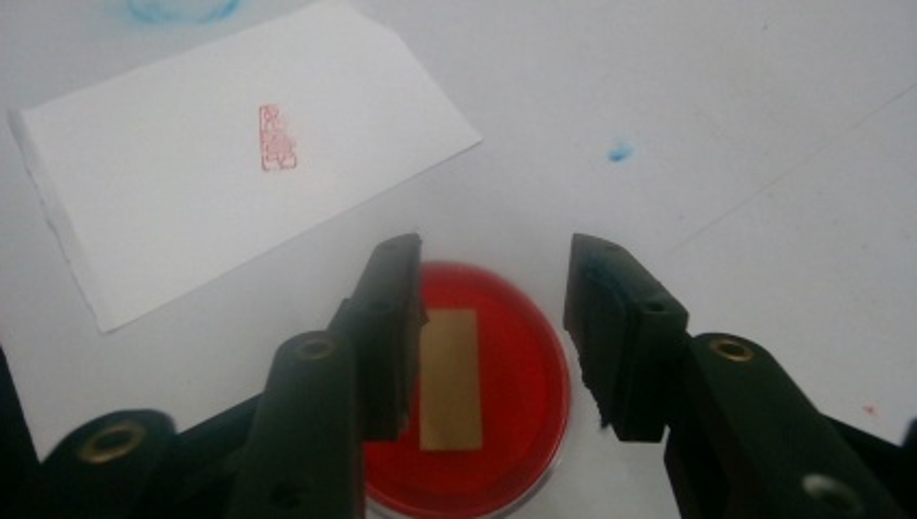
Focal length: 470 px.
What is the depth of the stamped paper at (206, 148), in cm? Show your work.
Real size ~ 15.3 cm
Opposite edges: (54, 225), (408, 48)
Size in pixels = sqrt((408 - 54)**2 + (225 - 48)**2) = 396 px
Distance = focal length * real size / size in pixels = 470 * 15.3 / 396 = 18.2 cm
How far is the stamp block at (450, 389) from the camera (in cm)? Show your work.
Real size ~ 3.5 cm
Opposite edges: (450, 310), (450, 450)
Size in pixels = 450 - 310 = 140 px
Distance = focal length * real size / size in pixels = 470 * 3.5 / 140 = 11.8 cm
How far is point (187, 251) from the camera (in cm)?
16.3
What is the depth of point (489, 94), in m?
0.21
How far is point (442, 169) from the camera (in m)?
0.19
